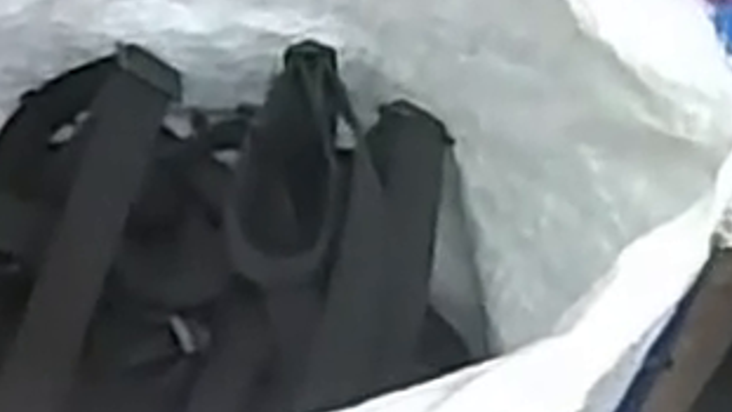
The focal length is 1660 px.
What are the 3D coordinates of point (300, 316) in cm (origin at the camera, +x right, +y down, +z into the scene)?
(-2.7, 4.5, 68.5)

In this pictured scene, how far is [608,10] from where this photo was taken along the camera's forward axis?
1.773 ft

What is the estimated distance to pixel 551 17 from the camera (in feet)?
1.836

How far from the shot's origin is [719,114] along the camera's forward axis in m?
0.506

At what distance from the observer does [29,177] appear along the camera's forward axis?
2.300 feet

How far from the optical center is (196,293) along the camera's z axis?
0.679 metres

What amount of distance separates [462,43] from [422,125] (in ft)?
0.184

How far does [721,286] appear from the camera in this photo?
128.5 centimetres

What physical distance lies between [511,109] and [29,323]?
21.2 centimetres

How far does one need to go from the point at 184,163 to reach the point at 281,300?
0.247 ft

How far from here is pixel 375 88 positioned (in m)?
0.728

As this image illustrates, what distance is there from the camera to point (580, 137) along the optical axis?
0.602 m

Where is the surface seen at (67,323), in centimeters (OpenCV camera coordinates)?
(-12.0, 4.7, 67.7)

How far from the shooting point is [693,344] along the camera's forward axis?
127.4 cm

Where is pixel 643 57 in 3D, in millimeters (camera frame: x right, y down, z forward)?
(89, -47, 527)
